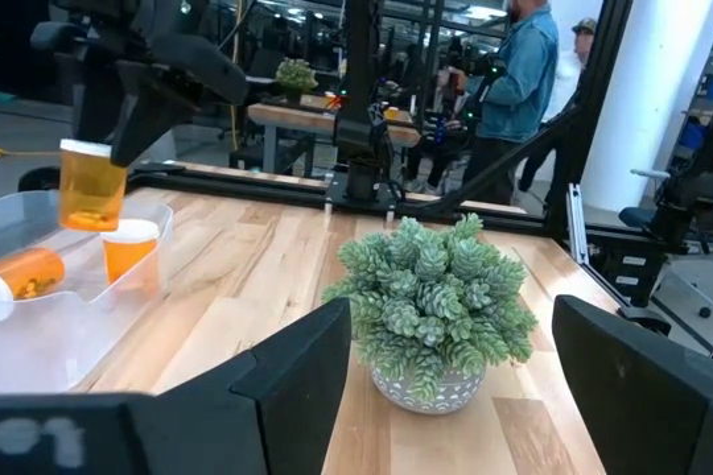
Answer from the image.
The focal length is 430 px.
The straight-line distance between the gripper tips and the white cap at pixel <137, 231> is 14.9 inches.
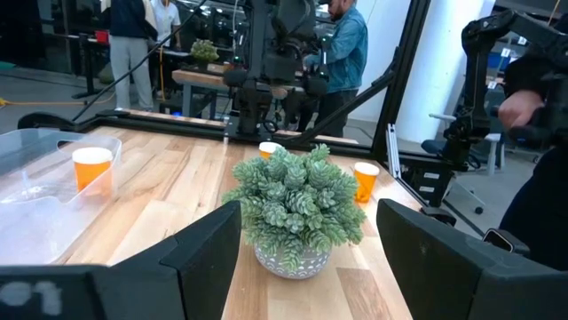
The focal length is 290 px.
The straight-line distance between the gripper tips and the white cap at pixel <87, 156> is 15.1 inches.
